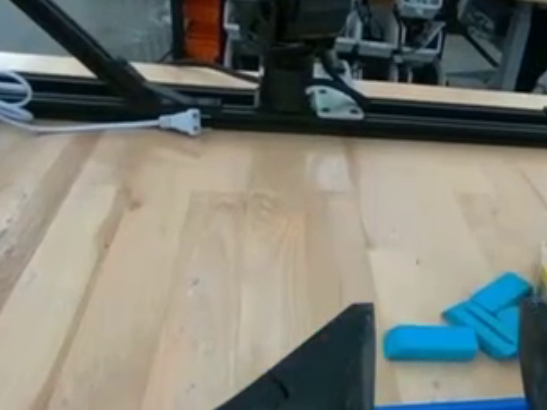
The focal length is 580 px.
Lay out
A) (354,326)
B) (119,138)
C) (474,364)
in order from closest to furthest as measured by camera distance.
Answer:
(354,326) < (474,364) < (119,138)

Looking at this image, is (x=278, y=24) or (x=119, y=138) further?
(x=119, y=138)

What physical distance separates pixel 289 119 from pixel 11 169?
26.1 centimetres

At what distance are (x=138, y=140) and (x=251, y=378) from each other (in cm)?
33.5

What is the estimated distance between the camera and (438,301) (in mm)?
401

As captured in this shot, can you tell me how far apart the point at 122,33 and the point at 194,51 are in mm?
555

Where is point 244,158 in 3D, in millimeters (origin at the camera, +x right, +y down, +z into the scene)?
(-25, -45, 587)

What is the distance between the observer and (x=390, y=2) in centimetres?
223.4

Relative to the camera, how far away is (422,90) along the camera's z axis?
0.75 metres

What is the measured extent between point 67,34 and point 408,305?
0.41 metres

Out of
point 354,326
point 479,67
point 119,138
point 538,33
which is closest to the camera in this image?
point 354,326

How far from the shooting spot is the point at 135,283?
0.42 meters

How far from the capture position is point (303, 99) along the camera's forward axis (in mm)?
631

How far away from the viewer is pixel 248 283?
418mm

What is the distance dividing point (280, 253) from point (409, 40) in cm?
206.6

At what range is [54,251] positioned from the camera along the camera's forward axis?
1.469ft

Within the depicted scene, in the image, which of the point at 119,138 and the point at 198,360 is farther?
the point at 119,138

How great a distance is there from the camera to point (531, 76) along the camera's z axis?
261.4cm

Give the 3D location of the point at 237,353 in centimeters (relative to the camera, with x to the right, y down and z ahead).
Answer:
(-2.0, 9.1, 35.9)

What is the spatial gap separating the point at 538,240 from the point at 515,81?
2.39m

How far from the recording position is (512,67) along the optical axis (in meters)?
2.54

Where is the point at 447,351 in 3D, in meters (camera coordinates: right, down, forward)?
(0.107, 0.091, 0.341)

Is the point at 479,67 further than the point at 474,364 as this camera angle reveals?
Yes
